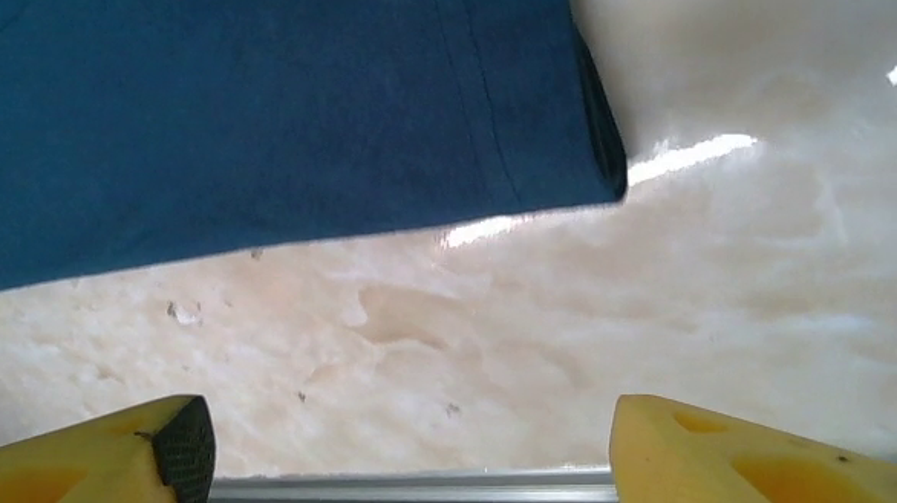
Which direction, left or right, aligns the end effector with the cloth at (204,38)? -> left
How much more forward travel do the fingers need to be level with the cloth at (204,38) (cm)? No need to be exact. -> approximately 9 centimeters
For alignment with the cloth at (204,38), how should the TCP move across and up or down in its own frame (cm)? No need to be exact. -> 5 centimeters to the left, then 4 centimeters up
